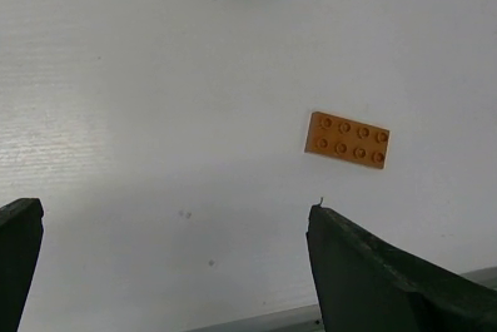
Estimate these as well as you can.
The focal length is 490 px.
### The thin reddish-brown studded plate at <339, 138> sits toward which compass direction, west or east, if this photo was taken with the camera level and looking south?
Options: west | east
west

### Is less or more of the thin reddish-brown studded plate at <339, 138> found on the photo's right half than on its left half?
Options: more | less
more

